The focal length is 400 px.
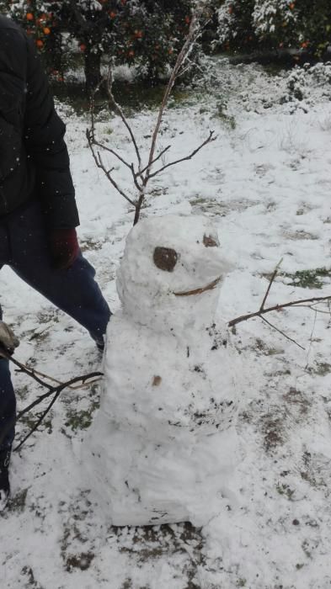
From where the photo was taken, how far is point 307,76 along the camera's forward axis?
633 centimetres

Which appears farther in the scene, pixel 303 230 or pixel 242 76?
pixel 242 76

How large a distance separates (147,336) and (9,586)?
1.13m

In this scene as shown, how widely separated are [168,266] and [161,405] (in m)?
0.44

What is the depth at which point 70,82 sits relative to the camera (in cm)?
746

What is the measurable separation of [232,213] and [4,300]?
2.27 metres

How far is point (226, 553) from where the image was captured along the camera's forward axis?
1.57 meters

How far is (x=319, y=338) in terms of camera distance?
2.52m

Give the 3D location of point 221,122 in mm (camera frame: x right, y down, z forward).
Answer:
(815, -2487, 5727)

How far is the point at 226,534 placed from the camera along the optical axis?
160cm

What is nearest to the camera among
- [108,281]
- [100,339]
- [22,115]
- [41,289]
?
[22,115]

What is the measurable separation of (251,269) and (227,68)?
6.38 metres

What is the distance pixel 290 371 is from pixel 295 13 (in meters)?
6.37

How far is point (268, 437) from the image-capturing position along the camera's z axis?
198 cm

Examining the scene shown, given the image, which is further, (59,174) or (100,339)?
(100,339)

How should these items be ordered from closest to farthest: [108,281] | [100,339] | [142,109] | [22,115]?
[22,115] → [100,339] → [108,281] → [142,109]

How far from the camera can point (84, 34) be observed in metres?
5.93

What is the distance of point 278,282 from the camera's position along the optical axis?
3.00m

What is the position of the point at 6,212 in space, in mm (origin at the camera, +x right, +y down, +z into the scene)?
(-638, -329, 1589)

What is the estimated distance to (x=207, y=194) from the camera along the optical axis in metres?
4.27

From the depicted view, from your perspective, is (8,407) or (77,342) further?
(77,342)

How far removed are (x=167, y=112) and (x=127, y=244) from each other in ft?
19.4

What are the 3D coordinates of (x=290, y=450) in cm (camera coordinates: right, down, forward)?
(61, 76, 192)
